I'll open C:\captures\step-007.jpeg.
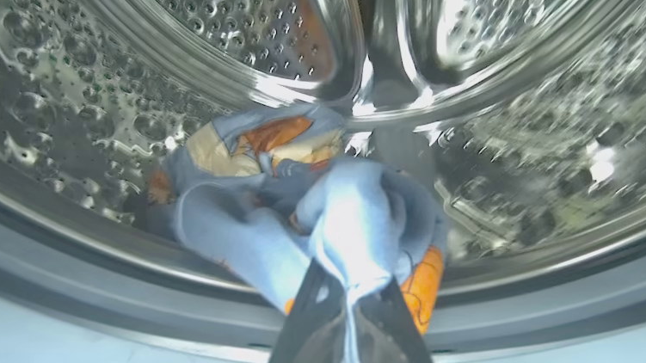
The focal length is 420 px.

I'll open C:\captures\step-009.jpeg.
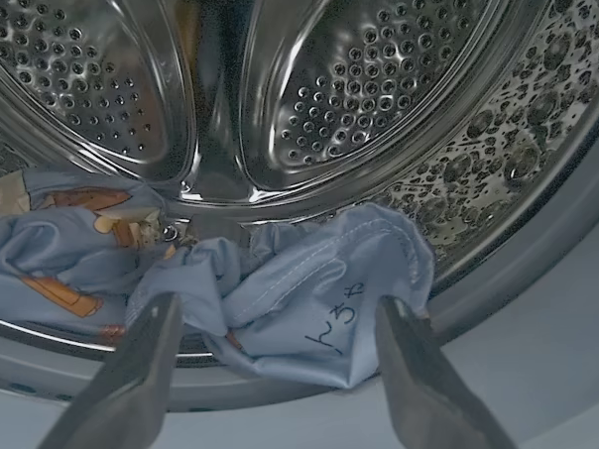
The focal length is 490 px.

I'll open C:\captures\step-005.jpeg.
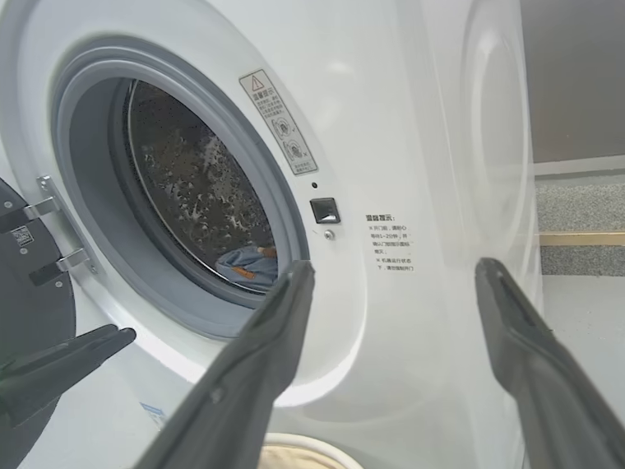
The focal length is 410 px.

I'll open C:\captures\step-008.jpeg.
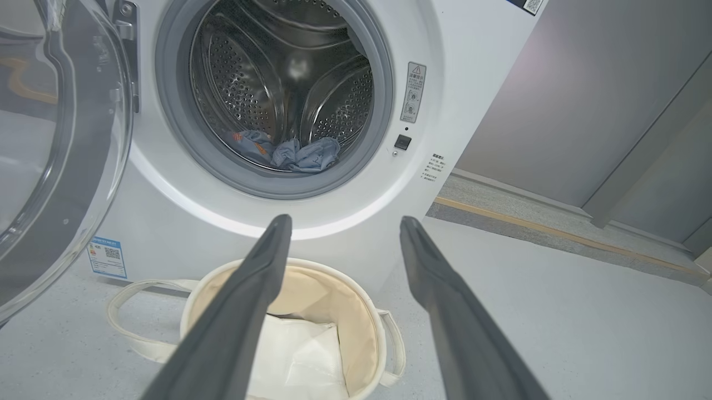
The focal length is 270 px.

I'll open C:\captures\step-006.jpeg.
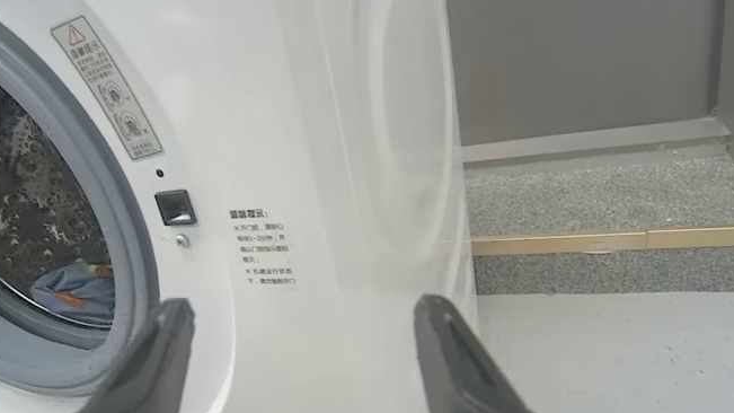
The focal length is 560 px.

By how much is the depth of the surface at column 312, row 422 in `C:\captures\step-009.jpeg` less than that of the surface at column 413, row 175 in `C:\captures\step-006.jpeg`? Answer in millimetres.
293 millimeters
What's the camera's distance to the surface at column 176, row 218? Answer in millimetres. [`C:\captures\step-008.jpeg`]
480 millimeters
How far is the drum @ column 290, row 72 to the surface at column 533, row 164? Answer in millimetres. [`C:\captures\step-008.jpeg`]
1444 millimeters
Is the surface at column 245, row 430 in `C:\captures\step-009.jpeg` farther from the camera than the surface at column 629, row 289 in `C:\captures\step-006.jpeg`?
Nope
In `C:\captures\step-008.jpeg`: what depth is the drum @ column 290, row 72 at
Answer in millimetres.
704 millimeters
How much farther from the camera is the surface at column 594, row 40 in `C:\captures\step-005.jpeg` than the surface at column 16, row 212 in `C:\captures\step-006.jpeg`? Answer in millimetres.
327 millimeters
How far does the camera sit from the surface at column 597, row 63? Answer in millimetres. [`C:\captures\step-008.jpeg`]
1229 millimeters
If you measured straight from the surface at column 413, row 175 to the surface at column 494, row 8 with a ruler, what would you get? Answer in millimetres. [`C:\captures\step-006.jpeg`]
742 millimeters
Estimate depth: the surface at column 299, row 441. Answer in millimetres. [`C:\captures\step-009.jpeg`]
178 millimeters
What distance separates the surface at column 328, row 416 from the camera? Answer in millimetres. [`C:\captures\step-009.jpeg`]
181 millimeters
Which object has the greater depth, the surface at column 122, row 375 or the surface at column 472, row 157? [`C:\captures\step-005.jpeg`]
The surface at column 122, row 375
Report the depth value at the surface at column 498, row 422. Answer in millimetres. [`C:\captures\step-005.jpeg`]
413 millimeters
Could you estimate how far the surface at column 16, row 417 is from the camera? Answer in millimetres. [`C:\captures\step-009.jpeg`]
202 millimeters
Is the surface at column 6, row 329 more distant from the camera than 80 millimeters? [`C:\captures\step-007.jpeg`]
Yep
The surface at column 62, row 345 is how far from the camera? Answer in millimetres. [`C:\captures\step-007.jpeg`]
173 millimeters
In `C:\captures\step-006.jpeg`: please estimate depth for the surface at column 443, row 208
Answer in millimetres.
599 millimeters
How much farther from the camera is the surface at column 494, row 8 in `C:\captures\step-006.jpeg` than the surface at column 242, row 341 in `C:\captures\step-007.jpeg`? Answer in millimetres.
907 millimeters
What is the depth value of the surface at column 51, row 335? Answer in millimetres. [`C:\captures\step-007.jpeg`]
173 millimeters
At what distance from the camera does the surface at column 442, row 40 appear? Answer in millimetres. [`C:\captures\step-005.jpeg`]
273 millimeters
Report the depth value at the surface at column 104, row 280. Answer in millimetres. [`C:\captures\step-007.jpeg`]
190 millimeters
